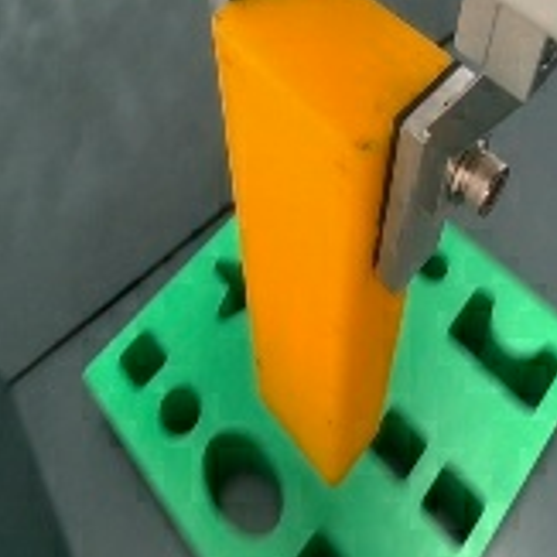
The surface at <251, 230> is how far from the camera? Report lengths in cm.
16.4 cm.
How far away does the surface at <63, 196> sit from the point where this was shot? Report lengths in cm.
40.7 cm.
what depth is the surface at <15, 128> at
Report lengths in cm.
39.0 cm.
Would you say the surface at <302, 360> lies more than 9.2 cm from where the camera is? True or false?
True.
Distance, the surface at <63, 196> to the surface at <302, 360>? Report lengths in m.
0.290 m.
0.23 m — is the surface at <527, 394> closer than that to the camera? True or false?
False.
